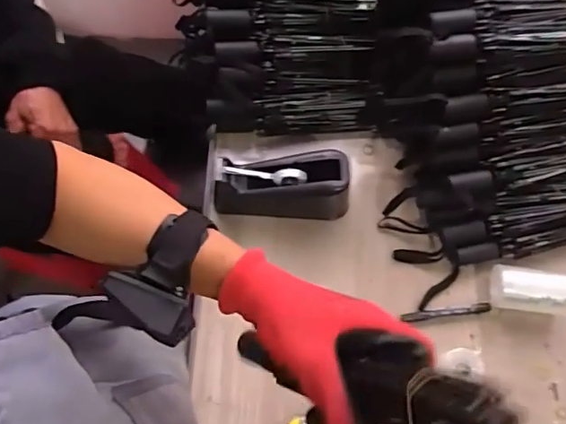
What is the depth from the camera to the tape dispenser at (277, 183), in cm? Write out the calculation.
Opposite edges: (214, 182), (349, 189)
Real size parallel to the image plane ≈ 19.7 cm
Size in pixels = sqrt((349 - 214)^2 + (189 - 182)^2) = 135 px
Focal length ≈ 510 px
Depth = focal length * real size / size in pixels = 510 * 19.7 / 135 = 74.4 cm
